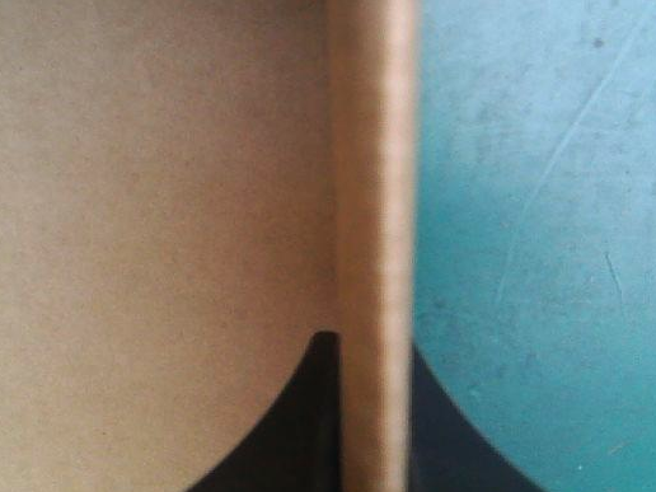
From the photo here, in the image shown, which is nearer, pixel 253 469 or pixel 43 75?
pixel 253 469

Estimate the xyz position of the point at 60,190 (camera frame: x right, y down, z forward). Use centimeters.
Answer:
(-6.3, -1.3, 15.3)

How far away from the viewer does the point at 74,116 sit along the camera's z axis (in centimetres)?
14.7

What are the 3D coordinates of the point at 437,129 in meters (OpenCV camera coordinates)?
(0.026, -0.028, 0.146)

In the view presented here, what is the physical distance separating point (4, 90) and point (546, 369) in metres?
0.147

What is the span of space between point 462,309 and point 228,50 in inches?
3.34

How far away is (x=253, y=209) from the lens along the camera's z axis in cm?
15.1

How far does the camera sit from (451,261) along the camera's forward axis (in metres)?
0.156

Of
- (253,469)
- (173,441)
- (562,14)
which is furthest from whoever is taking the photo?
(173,441)

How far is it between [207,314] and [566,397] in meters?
0.095

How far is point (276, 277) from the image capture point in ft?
0.513

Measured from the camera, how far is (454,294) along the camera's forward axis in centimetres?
15.9

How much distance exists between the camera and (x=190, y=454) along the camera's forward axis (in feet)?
0.568

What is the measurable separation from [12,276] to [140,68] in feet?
0.203

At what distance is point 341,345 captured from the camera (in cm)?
11.3

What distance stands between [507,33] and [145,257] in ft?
0.330

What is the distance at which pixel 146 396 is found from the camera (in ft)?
0.553

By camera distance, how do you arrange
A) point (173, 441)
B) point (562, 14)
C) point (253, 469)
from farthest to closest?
point (173, 441)
point (562, 14)
point (253, 469)

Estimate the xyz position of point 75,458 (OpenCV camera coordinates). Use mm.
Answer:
(-67, 57, 176)

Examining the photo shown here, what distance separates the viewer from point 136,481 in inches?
6.95

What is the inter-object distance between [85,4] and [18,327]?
8.2 centimetres

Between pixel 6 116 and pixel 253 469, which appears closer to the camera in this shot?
pixel 253 469

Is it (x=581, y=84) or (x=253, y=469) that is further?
(x=581, y=84)
